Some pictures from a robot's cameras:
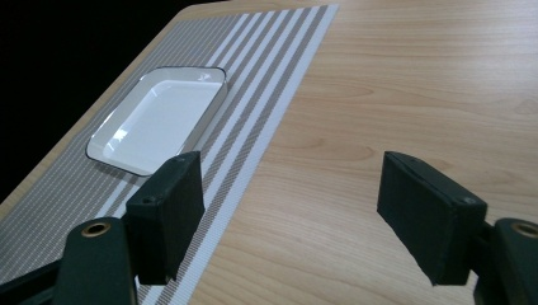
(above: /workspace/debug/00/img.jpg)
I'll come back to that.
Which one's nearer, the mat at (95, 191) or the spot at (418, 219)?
Going with the spot at (418, 219).
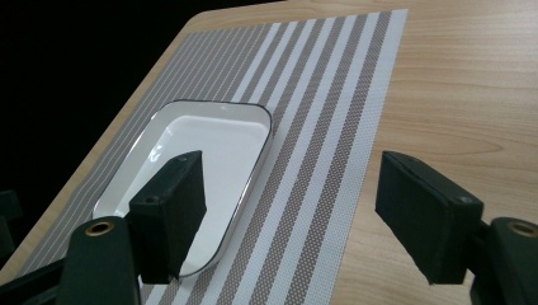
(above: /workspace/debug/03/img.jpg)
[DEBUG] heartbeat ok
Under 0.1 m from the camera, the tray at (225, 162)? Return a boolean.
false
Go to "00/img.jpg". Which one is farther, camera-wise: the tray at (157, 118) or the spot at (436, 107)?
The tray at (157, 118), I'd say.
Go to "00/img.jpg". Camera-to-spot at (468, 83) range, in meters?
Maybe 0.213 m.
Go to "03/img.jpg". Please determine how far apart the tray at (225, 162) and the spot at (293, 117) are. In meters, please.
0.073 m or so.
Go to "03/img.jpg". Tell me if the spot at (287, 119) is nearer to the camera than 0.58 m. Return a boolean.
true
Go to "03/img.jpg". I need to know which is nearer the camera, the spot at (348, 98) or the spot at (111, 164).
It looks like the spot at (348, 98) is nearer.
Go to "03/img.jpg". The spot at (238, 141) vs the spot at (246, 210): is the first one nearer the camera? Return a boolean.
false
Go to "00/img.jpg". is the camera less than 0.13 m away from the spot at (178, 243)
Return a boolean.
true
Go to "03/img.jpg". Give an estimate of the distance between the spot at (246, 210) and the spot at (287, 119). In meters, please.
I get 0.088 m.
